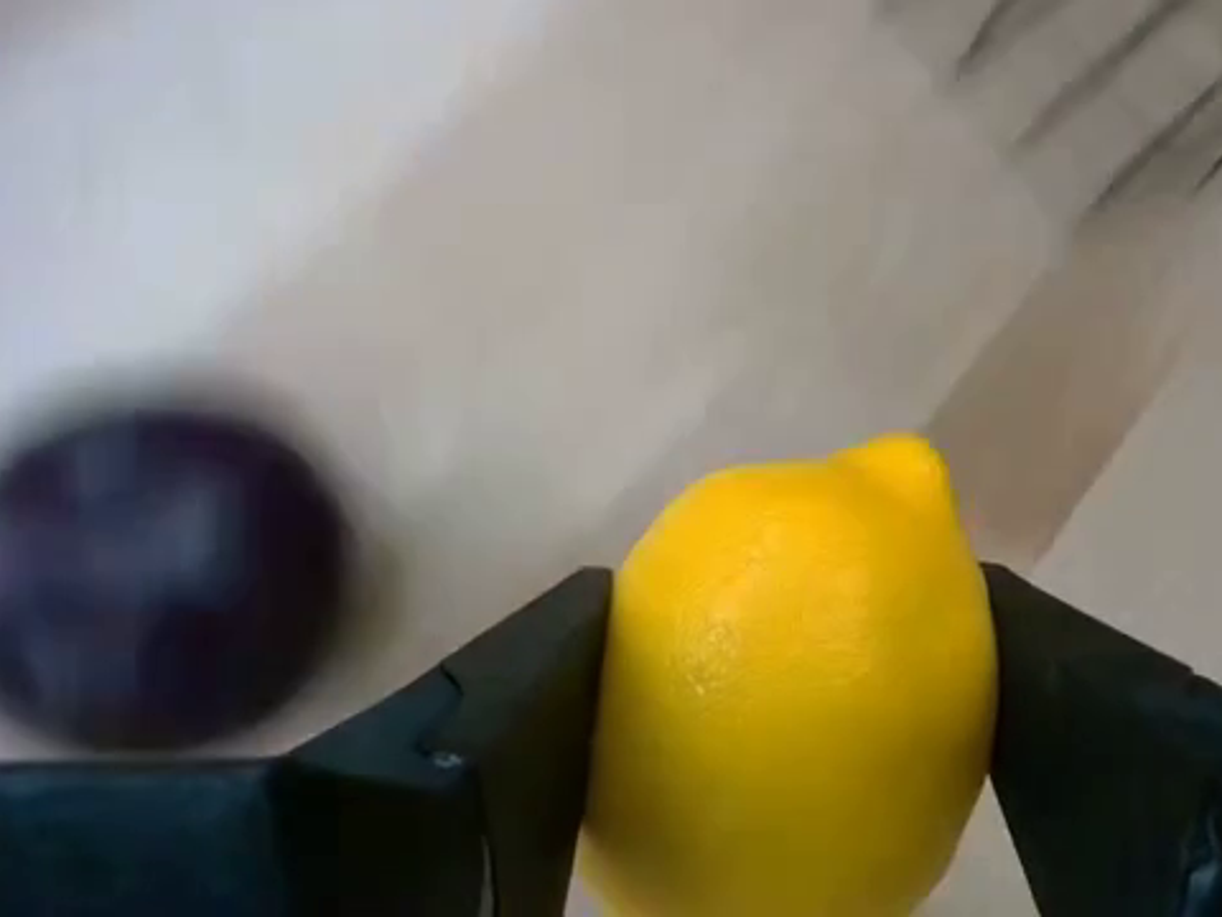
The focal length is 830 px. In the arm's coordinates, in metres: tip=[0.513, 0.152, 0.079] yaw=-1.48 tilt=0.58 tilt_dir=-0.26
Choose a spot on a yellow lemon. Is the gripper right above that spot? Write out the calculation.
Yellow lemon: at (795, 663)
Spot straight below the gripper: (788, 610)
Gap right in the picture ≈ -0.009 m
Gap up in the picture ≈ -0.006 m
Picture right, in the arm's axes = (cos(yaw), sin(yaw)) = (cos(-1.48), sin(-1.48)) = (0.091, -0.996)
Picture up, in the arm's axes = (-sin(yaw), cos(yaw)) = (0.996, 0.091)
Move = gap right × picture right + gap up × picture up = -0.009 × (0.091, -0.996) + (-0.006) × (0.996, 0.091) = (-0.007, 0.008) m
Goal = tip + move = (0.513, 0.152) + (-0.007, 0.008) = (0.506, 0.160) m
Distance to move = √((-0.007)² + 0.008²) = 0.011 m
Lined up (within 0.02 m)? 0.011 < 0.02, so yes
